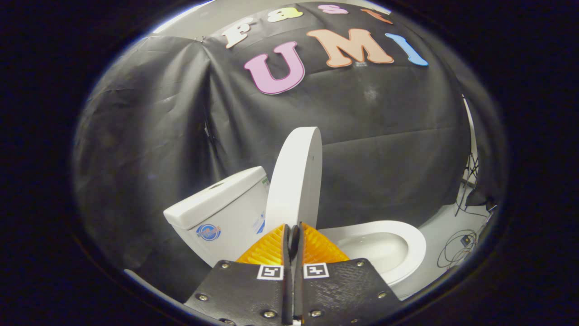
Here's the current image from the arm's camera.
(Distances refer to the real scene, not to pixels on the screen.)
I'd like to know the distance between point column 186, row 104 and point column 265, row 269. Use a full sentence.
The actual distance between point column 186, row 104 and point column 265, row 269 is close to 79.4 centimeters.

What's the range from the camera to point column 186, row 104? Use a full sentence.
Looking through the camera, point column 186, row 104 is about 51.2 centimeters away.

What's the range from the camera to point column 252, row 252? Use a full sentence.
Point column 252, row 252 is at a depth of 8.7 centimeters.

Point column 177, row 136 is how far from the camera? Use a full sentence.
Point column 177, row 136 appears at a camera distance of 47.3 centimeters.

